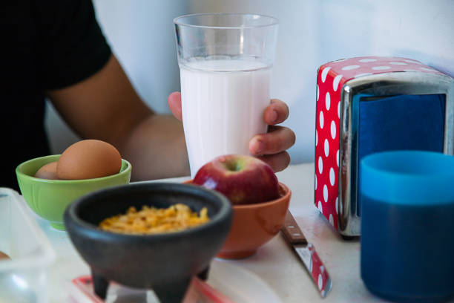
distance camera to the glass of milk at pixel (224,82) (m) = 0.75
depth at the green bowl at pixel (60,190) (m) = 0.72
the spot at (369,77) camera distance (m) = 0.70
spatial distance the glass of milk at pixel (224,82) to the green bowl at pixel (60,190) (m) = 0.18
